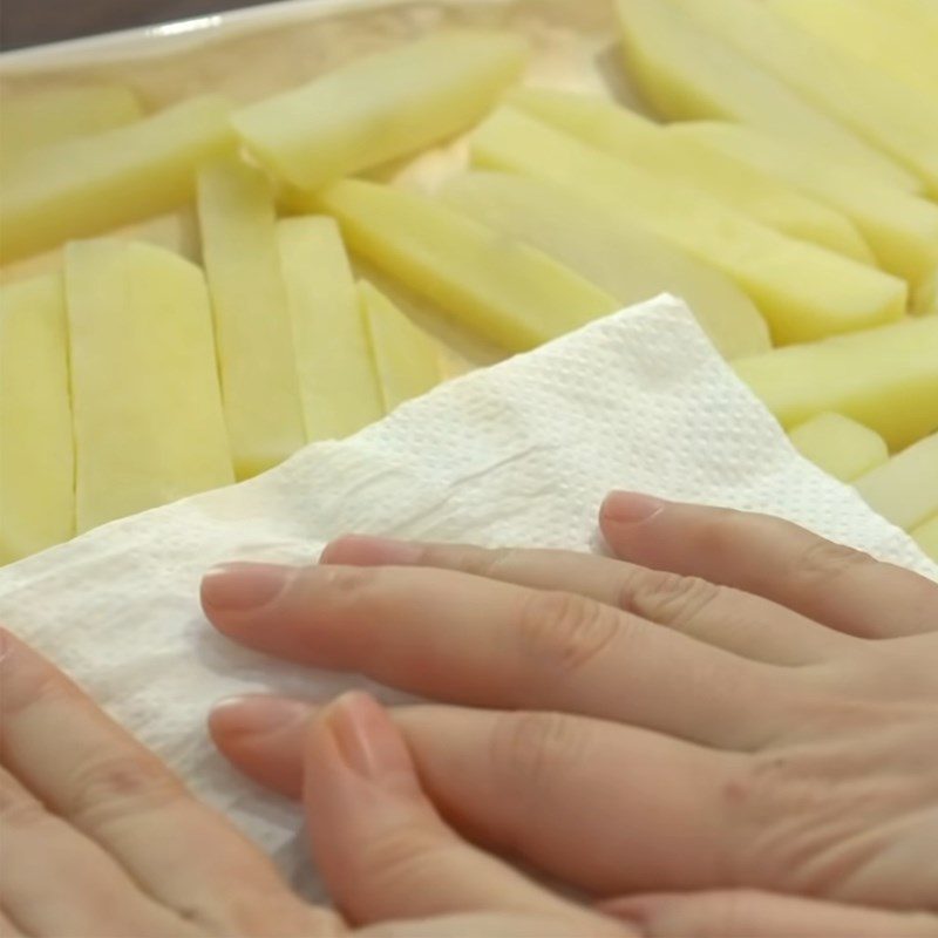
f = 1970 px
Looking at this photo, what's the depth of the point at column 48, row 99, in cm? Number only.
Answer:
31.7
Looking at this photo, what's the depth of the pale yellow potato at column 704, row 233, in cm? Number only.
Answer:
30.6
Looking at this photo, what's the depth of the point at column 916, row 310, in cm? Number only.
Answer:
30.5
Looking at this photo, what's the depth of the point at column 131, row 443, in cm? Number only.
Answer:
25.8
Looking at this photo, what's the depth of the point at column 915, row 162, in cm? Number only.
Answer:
32.5
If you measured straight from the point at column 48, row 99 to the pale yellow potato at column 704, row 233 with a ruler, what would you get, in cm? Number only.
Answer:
10.7
